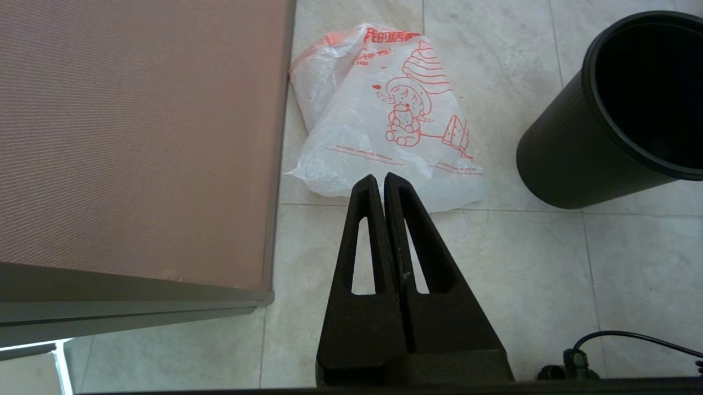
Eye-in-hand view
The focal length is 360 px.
Operator: What's the distance from my viewpoint to the spot at pixel (608, 20)?
Robot: 889 millimeters
Operator: Does the spot at pixel (237, 35) appear closer to the camera than the spot at pixel (275, 173) in this picture? (Y/N)
Robot: Y
Operator: Which one is farther, camera-wise: the spot at pixel (57, 62) or the spot at pixel (451, 224)?
Robot: the spot at pixel (451, 224)
Operator: What depth does the camera see the spot at pixel (84, 114) at?
Robot: 201 millimeters
Operator: Kindly provide the distance between the spot at pixel (275, 173) and the spot at pixel (608, 20).
Robot: 901 millimeters
Operator: Judge whether the spot at pixel (99, 171) lies more than 100 millimeters away from the camera. (Y/N)
Robot: Y
